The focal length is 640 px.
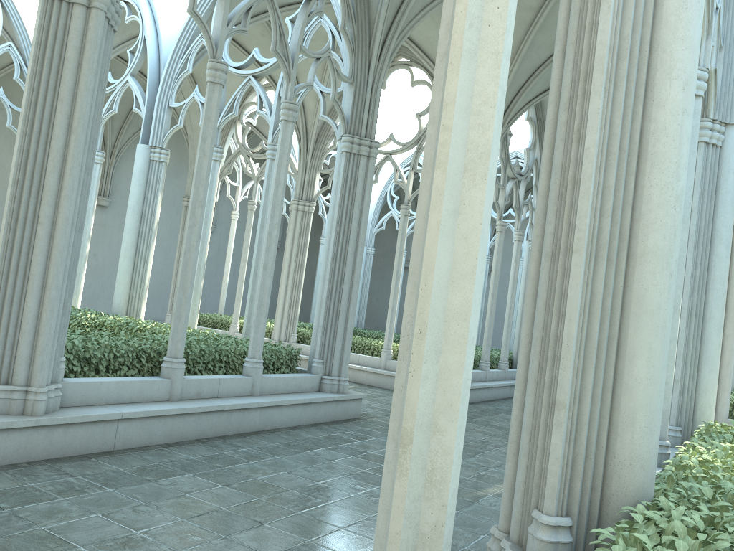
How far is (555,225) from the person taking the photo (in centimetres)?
302

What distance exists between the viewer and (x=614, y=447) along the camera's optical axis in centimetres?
278

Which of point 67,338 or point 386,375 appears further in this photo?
point 386,375

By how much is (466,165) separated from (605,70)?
1.59 meters

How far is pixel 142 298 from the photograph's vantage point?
11.6m

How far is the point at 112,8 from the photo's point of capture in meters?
5.59

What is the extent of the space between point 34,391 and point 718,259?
6.74m

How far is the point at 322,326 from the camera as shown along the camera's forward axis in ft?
29.7

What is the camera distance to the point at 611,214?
9.21 feet

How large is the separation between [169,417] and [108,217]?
15685mm

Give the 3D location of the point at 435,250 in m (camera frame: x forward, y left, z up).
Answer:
(1.55, -0.17, 0.06)

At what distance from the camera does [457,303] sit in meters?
1.56

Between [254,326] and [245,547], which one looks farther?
[254,326]

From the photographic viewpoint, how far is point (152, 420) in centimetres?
617

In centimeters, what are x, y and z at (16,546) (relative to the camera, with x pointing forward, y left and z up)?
(356, 196, -152)

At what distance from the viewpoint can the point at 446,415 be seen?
1549 mm

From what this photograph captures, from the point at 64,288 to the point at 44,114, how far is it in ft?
4.81

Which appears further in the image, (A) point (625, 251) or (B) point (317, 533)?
(B) point (317, 533)

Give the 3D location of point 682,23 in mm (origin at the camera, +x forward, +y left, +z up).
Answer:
(2870, -1425, 1137)

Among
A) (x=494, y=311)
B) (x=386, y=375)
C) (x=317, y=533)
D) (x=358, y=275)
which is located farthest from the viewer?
(x=494, y=311)

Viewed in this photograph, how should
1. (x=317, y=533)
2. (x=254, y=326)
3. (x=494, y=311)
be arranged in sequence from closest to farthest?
(x=317, y=533) → (x=254, y=326) → (x=494, y=311)

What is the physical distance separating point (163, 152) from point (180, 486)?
809cm

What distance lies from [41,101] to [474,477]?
539 centimetres
